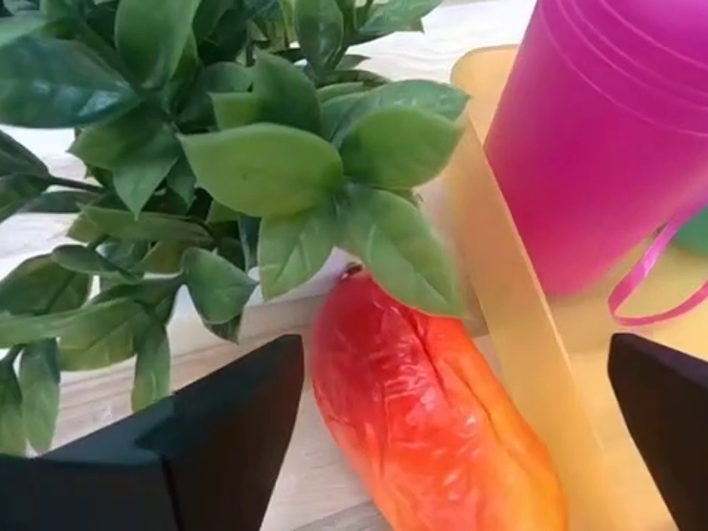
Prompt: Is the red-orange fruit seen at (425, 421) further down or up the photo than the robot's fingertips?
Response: down

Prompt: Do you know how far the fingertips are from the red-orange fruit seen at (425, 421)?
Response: roughly 1.3in

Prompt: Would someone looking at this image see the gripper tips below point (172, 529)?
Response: no

